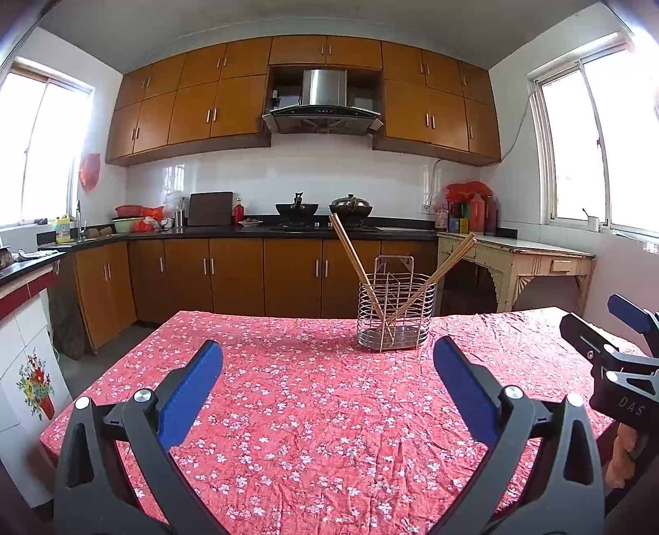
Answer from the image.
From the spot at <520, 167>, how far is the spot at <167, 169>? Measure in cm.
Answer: About 309.1 centimetres.
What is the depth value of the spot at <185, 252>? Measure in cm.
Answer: About 153.1 centimetres.
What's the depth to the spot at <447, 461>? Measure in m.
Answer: About 0.191 metres.
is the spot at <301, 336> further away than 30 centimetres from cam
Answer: Yes.
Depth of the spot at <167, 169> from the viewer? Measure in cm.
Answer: About 193.2 centimetres.
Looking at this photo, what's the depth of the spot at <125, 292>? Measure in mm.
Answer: About 1474 millimetres.
